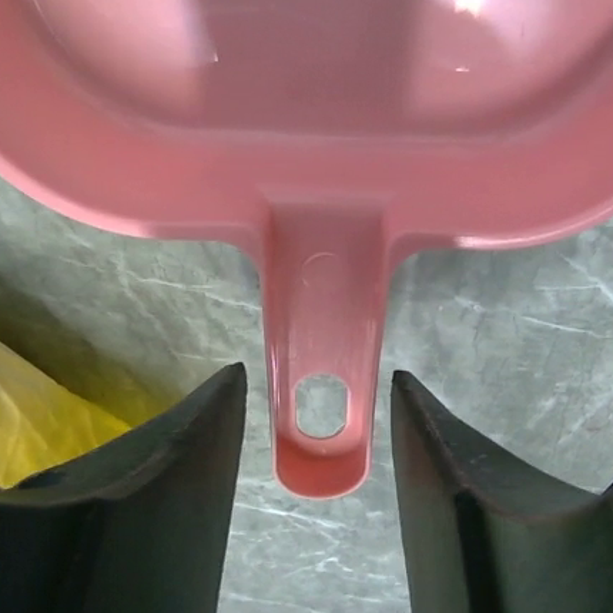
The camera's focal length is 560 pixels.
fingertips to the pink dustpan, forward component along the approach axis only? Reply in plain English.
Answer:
About 0.032 meters along the axis.
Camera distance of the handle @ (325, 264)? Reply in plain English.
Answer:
About 0.115 meters.
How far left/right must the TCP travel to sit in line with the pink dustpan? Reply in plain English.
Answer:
Should be 0.003 meters to the right.
